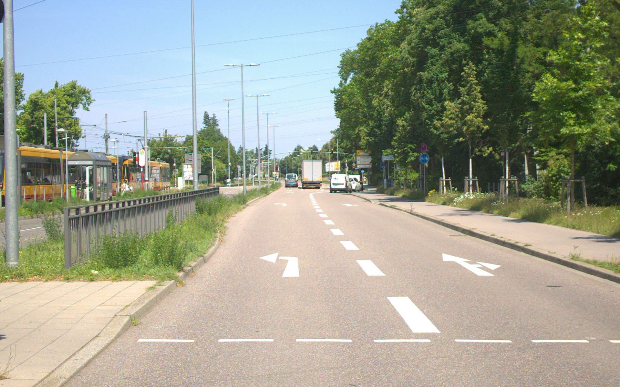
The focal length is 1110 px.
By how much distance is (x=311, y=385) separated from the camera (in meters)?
7.92

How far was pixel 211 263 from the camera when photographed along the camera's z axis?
1839 centimetres

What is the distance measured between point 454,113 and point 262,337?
4982 cm

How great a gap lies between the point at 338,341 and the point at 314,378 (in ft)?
6.32

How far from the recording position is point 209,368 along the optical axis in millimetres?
8528

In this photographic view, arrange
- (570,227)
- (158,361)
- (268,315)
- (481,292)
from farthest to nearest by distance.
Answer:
(570,227) → (481,292) → (268,315) → (158,361)

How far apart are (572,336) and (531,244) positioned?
40.8 feet

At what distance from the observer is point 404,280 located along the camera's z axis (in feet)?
52.1

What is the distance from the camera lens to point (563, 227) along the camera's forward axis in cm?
2847

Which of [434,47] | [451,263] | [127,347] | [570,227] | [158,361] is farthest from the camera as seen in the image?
[434,47]

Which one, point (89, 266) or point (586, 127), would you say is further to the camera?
point (586, 127)

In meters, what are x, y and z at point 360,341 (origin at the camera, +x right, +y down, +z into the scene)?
(0.48, 1.37, 10.05)

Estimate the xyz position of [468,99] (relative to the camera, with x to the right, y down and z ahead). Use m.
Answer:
(8.65, -4.80, 59.53)

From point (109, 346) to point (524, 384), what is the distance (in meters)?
3.53

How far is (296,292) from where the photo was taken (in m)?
14.1

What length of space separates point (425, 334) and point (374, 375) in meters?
2.18

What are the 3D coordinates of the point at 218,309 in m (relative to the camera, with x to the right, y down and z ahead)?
(-1.00, 1.33, 12.35)

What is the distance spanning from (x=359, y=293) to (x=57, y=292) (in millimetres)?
3732

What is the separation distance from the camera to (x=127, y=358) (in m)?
9.09

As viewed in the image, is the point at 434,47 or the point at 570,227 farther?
the point at 434,47

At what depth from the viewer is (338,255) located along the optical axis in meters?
20.5

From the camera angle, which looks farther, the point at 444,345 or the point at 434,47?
the point at 434,47

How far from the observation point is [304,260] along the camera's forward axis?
64.3 ft
